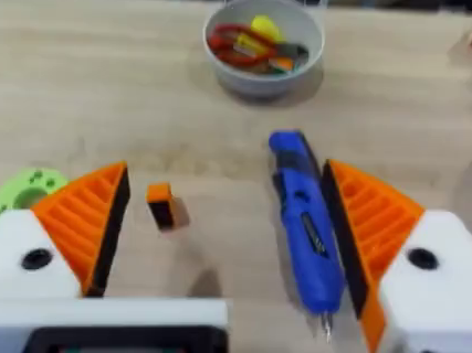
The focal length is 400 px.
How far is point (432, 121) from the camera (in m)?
0.523
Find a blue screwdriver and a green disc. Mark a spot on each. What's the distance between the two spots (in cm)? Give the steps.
Blue screwdriver: at (320, 277), depth ~ 37.6 cm
Green disc: at (34, 182), depth ~ 44.9 cm
Offset across the image ~ 30.9 cm
Depth offset = 44.9 - 37.6 = 7.3 cm
Distance = sqrt(offset across the image**2 + depth offset**2) = sqrt(30.9**2 + 7.3**2) = 31.8 cm
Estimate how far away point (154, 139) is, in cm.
50.3
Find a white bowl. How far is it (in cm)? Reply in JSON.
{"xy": [300, 28], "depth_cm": 53.5}
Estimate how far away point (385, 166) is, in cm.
48.7
